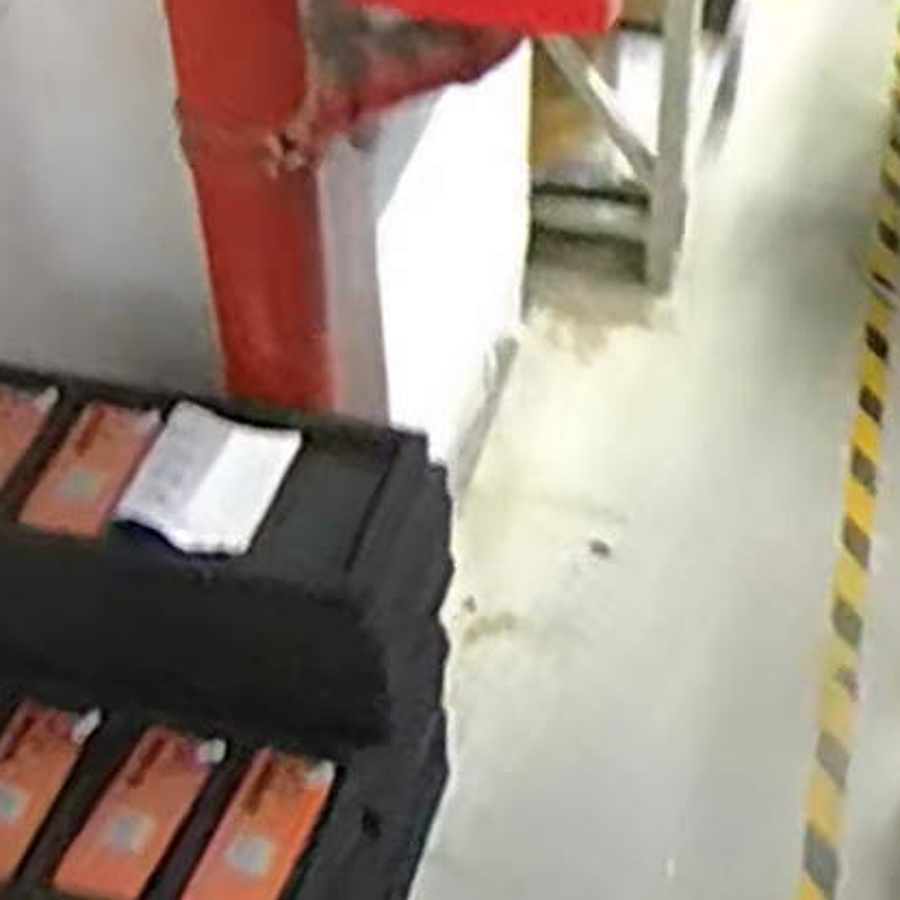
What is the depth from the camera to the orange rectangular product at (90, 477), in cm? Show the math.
Opposite edges: (126, 406), (56, 533)
Physical size across the view: about 14.2 cm
Apparent size = sqrt((126 - 56)^2 + (533 - 406)^2) = 145 px
Focal length: about 1510 px
Depth = focal length * physical size / apparent size = 1510 * 14.2 / 145 = 147.9 cm
